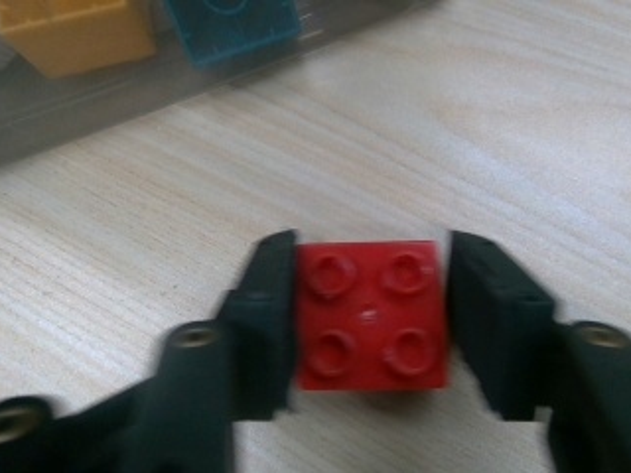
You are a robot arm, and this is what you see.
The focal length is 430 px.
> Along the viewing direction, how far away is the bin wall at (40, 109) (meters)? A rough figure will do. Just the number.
0.13
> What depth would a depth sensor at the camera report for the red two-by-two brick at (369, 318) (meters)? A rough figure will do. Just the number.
0.09
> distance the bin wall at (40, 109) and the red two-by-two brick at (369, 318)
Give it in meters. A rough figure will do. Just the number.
0.11
